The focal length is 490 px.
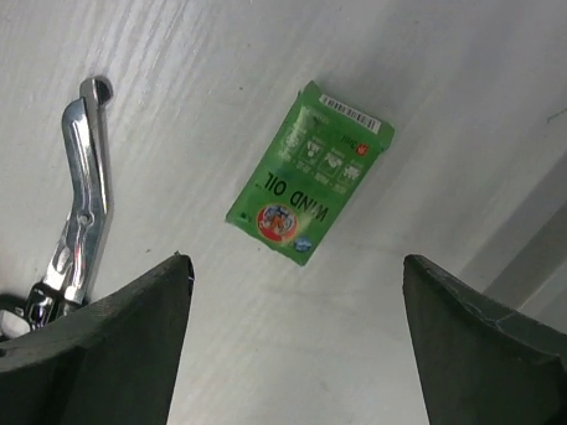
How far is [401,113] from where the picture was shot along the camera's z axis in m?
0.17

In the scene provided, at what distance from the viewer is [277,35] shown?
0.17 meters

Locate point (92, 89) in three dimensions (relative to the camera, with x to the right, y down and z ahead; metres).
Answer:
(-0.070, -0.045, 0.179)

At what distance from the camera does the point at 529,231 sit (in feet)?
0.60

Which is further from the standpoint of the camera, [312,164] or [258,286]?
[258,286]

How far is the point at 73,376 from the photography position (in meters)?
0.07

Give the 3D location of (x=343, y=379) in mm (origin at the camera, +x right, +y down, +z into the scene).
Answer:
(28, 77, 223)

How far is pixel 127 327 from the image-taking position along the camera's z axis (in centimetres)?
9.5

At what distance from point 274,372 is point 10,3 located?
0.598ft

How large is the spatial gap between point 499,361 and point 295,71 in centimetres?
12.3

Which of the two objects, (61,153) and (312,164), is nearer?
(312,164)

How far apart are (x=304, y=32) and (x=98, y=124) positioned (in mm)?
84

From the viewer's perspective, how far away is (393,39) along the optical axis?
0.16 meters

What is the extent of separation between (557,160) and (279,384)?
0.15m

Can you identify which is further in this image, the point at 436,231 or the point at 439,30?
the point at 436,231

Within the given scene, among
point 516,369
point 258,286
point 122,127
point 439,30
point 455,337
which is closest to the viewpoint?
point 516,369

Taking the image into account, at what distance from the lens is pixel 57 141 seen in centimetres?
19.2

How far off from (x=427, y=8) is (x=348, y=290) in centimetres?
11.3

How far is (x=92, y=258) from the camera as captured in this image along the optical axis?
21.0cm

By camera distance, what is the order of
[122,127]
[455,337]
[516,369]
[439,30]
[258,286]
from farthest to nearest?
[258,286]
[122,127]
[439,30]
[455,337]
[516,369]

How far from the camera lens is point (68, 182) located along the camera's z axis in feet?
0.65

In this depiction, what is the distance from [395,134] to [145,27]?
0.10m

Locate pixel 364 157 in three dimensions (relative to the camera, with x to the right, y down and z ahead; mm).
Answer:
(27, -18, 160)
